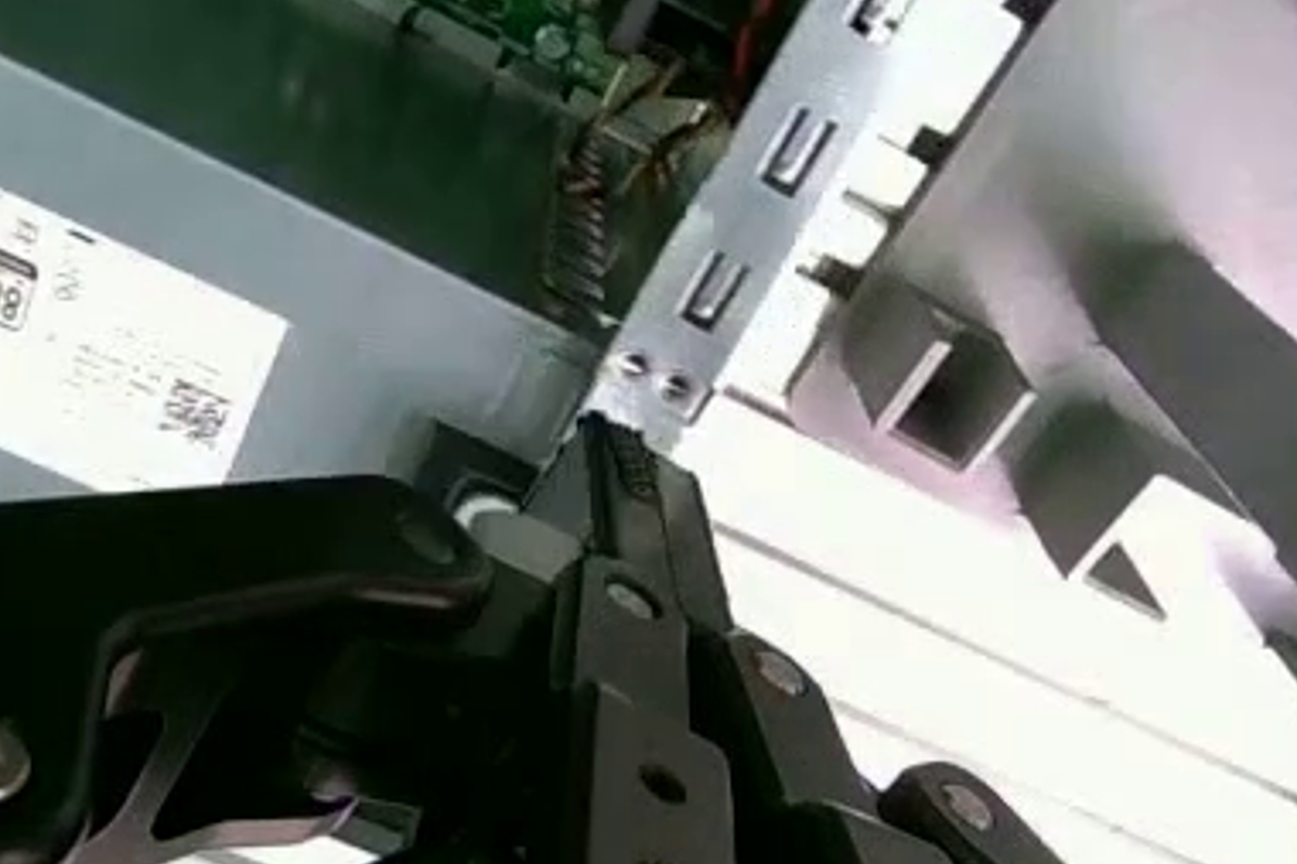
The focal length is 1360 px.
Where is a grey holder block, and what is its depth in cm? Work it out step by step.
Position in the image: (943, 387)
Endpoints: (892, 440), (957, 320)
Size in the image = √((957 - 892)² + (440 - 320)²) = 136 px
Real size ≈ 3.3 cm
Depth = focal length · real size / size in the image = 1360 · 3.3 / 136 = 33.0 cm
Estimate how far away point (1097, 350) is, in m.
0.363
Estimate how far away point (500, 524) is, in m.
0.138
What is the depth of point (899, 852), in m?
0.102
